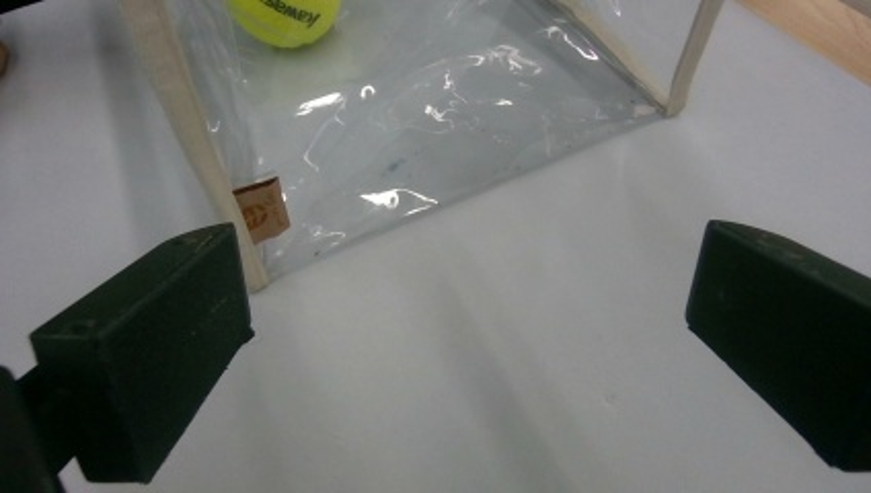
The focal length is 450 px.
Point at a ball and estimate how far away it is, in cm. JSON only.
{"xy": [286, 23], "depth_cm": 25.0}
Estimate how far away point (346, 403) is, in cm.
18.1
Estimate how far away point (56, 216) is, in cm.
22.6
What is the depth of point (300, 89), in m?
0.27
